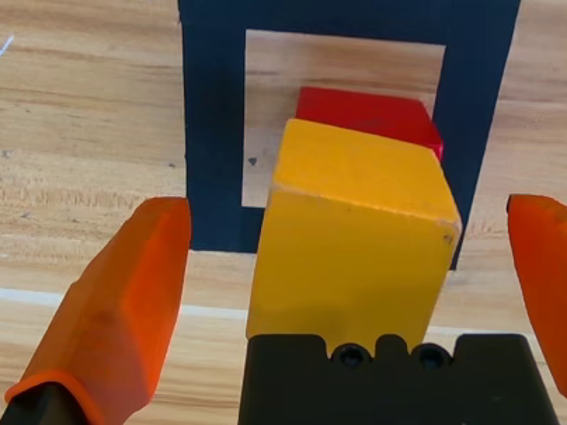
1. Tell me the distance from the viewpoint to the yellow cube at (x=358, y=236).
0.107m.
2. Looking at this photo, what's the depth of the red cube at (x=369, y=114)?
0.160m.
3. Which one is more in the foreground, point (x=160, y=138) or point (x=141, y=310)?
Point (x=141, y=310).
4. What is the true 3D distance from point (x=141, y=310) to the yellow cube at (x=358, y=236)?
0.044m.
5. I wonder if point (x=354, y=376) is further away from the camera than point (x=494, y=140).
No.
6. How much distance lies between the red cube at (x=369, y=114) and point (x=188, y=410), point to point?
0.164m.
